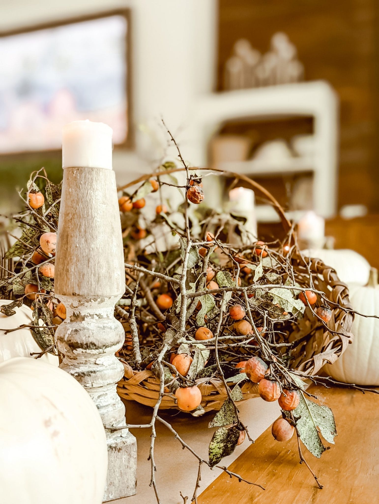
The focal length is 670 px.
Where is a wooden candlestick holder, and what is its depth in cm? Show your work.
Pixel: (94, 308)
Endpoints: (82, 167), (114, 497)
Apparent size = sqrt((114 - 82)**2 + (497 - 167)**2) = 332 px
Actual size ~ 27.8 cm
Depth = focal length * actual size / apparent size = 670 * 27.8 / 332 = 56.1 cm
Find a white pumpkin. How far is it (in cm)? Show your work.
Pixel: (343, 264)
Endpoints: (301, 250), (369, 275)
Apparent size = sqrt((369 - 301)**2 + (275 - 250)**2) = 72 px
Actual size ~ 12.2 cm
Depth = focal length * actual size / apparent size = 670 * 12.2 / 72 = 113.5 cm
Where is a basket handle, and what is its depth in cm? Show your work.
Pixel: (233, 174)
Endpoints: (117, 188), (282, 207)
Apparent size = sqrt((282 - 117)**2 + (207 - 188)**2) = 166 px
Actual size ~ 21.7 cm
Depth = focal length * actual size / apparent size = 670 * 21.7 / 166 = 87.6 cm
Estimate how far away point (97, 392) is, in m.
0.576
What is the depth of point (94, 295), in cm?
55.9
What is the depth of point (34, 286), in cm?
67.0
